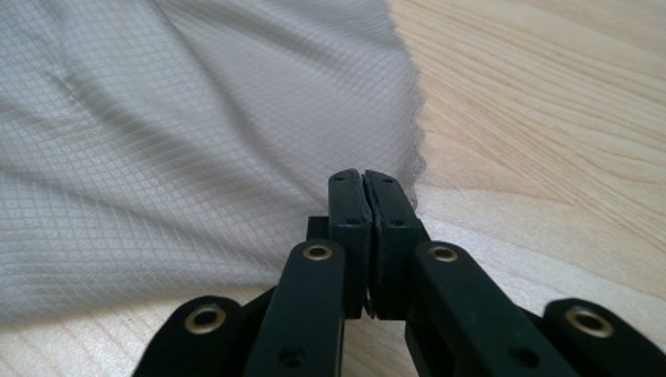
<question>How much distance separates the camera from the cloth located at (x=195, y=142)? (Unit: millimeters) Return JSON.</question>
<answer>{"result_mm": 107}</answer>
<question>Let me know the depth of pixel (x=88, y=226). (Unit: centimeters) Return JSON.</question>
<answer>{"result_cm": 9.5}</answer>
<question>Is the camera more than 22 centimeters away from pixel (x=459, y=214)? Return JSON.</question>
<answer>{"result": false}</answer>
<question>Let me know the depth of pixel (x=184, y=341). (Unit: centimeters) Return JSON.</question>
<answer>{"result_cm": 5.3}</answer>
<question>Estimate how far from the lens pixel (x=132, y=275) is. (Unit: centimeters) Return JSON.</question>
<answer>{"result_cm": 8.9}</answer>
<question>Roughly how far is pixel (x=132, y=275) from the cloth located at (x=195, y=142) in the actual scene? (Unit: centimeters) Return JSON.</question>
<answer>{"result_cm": 4.3}</answer>
